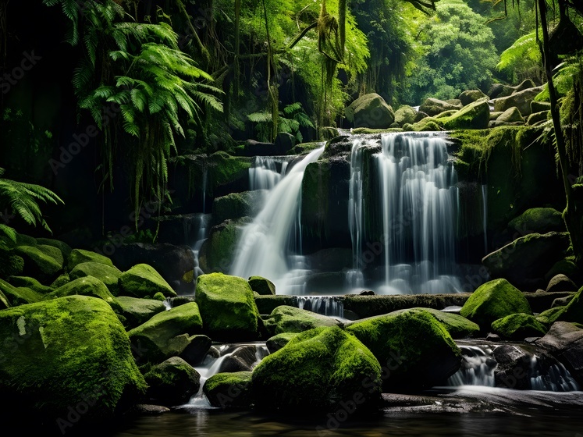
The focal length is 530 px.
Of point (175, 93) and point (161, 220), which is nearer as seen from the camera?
point (175, 93)

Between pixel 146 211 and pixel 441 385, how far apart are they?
9.09 metres

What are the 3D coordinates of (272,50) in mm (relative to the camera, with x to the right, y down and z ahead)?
(-507, -4575, 14463)

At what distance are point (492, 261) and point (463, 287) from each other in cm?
113

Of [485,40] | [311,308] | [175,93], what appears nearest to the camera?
[311,308]

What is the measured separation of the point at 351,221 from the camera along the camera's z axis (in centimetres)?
1285

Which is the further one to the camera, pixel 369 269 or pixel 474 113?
pixel 474 113

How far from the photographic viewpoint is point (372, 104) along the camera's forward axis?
2049 centimetres

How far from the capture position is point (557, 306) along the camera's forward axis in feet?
27.9

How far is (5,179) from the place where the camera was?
29.1ft

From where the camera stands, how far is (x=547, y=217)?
11.3 m

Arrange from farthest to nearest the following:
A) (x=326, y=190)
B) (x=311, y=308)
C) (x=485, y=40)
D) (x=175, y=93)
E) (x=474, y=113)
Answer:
(x=485, y=40) > (x=474, y=113) > (x=326, y=190) > (x=175, y=93) > (x=311, y=308)

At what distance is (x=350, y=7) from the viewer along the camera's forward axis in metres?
17.9

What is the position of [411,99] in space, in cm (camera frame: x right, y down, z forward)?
(673, -665, 2960)

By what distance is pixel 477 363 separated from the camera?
21.6 feet

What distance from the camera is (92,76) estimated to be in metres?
10.7

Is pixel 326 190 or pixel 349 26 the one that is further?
pixel 349 26

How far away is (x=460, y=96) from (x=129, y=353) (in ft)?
75.3

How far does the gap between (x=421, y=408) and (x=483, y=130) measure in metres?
9.29

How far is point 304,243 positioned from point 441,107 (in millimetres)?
11832

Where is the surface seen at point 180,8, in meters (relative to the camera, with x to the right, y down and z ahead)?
(-2.70, -5.11, 13.00)

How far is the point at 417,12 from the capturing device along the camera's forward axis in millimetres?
29878

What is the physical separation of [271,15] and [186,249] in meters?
6.93
